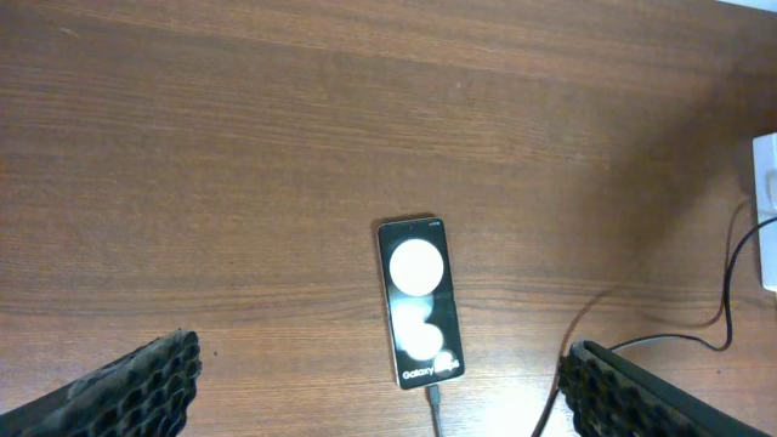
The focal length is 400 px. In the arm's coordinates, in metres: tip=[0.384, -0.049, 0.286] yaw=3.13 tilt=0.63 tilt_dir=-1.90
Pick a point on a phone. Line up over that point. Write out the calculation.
Phone: at (410, 238)
Spot straight below the gripper: (318, 293)
Offset right in the image ≈ 0.090 m
Offset up in the image ≈ 0.055 m
Image right, in the arm's axes = (cos(yaw), sin(yaw)) = (cos(3.13), sin(3.13)) = (-1.000, 0.012)
Image up, in the arm's axes = (-sin(yaw), cos(yaw)) = (-0.012, -1.000)
Move = offset right * image right + offset up * image up = 0.090 * (-1.000, 0.012) + 0.055 * (-0.012, -1.000) = (-0.091, -0.054) m
Goal = tip + move = (0.384, -0.049) + (-0.091, -0.054) = (0.293, -0.103) m
Distance to move = sqrt((-0.091)^2 + (-0.054)^2) = 0.106 m
Lined up before the move (within 0.02 m)? 0.106 >= 0.02, so no
